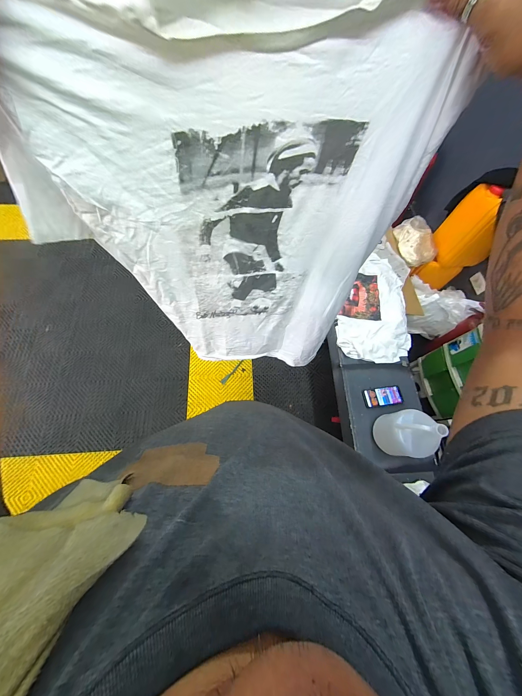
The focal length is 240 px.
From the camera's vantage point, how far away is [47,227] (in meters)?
0.329

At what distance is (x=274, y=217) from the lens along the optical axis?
1.250 ft

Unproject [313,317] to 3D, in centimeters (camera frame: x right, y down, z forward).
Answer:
(12.8, -7.4, 58.5)

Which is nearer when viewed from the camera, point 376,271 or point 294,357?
point 294,357

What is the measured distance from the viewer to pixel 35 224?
1.032 ft

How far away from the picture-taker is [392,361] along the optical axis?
1147mm

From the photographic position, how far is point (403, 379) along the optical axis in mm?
1092

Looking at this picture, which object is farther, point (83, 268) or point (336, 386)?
point (83, 268)

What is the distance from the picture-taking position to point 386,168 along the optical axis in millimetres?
318

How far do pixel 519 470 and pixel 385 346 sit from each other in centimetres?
102.8

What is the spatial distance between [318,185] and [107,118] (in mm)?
261

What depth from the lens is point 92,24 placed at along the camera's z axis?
203 mm

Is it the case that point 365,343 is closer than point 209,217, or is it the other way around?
point 209,217

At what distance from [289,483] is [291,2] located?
1.403 ft

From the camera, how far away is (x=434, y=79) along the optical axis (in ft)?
0.815

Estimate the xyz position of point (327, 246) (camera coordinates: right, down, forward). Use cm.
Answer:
(11.7, -17.9, 42.9)

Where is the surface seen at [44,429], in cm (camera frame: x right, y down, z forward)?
(-127.0, 47.8, 142.2)

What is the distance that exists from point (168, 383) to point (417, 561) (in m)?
1.543

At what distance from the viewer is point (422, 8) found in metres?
0.218

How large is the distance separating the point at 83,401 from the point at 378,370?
1704 millimetres

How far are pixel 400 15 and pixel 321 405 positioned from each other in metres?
1.479

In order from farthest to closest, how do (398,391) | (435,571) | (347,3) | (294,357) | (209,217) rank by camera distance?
1. (398,391)
2. (294,357)
3. (209,217)
4. (347,3)
5. (435,571)

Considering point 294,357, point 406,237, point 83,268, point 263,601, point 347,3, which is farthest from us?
point 83,268
